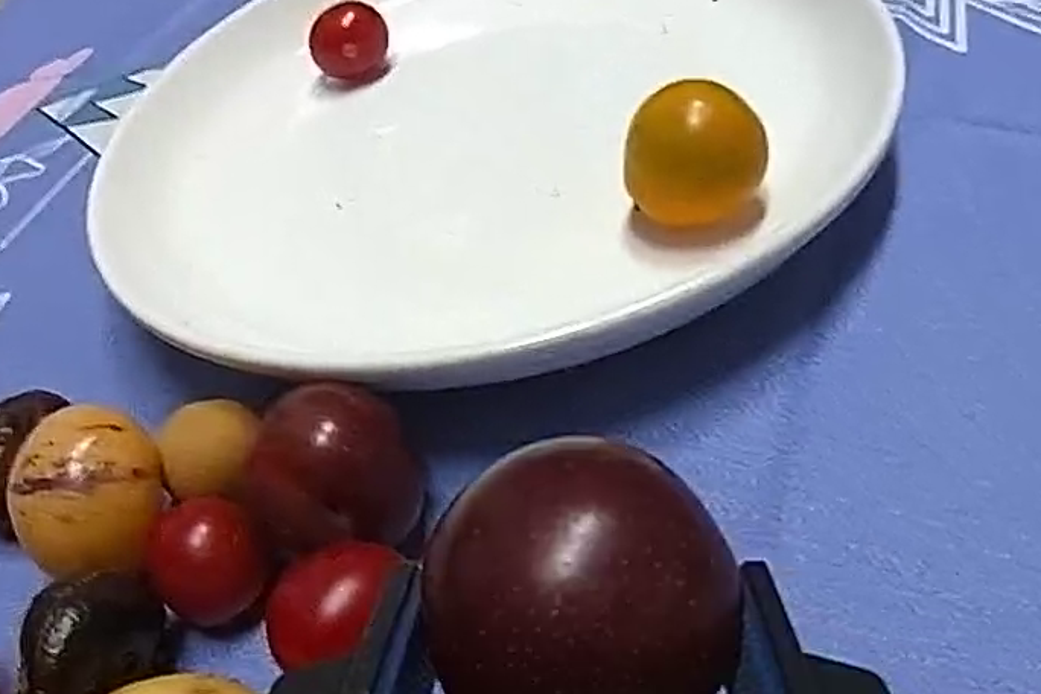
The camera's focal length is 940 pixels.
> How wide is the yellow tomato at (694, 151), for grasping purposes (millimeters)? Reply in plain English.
Something like 37mm.
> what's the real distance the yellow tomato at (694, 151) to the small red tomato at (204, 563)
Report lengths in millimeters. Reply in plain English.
Approximately 151mm.
